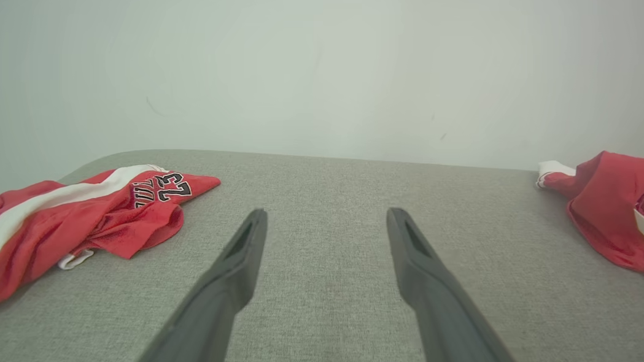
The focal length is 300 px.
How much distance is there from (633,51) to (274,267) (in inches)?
30.79

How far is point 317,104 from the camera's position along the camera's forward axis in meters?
0.59

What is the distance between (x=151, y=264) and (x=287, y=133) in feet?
1.38

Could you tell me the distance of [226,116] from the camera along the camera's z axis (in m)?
0.60

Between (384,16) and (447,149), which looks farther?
(447,149)

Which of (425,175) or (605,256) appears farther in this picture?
(425,175)

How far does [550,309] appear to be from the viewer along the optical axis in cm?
21.5

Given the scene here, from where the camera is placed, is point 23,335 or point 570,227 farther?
point 570,227

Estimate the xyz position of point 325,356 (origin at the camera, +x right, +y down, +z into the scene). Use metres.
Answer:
(0.002, 0.112, 0.177)

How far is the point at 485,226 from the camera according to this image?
303 millimetres

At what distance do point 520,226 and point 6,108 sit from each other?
0.93m

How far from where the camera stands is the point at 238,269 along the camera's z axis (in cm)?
8.0

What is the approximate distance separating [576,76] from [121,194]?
2.547 ft

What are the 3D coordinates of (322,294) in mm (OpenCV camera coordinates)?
(1, 86, 216)

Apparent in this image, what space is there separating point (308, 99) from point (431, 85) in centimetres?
23.9

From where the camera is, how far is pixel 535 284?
23.5 cm

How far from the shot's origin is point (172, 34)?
540 mm

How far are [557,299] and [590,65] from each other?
0.57 meters

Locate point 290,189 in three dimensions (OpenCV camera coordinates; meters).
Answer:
(-0.037, 0.011, 0.347)

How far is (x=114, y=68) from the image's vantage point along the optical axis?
0.56 m

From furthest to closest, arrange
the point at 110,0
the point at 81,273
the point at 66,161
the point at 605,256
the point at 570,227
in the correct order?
1. the point at 66,161
2. the point at 110,0
3. the point at 570,227
4. the point at 605,256
5. the point at 81,273

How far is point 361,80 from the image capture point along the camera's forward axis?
0.57 meters

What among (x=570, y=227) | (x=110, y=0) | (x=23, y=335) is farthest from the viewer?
(x=110, y=0)
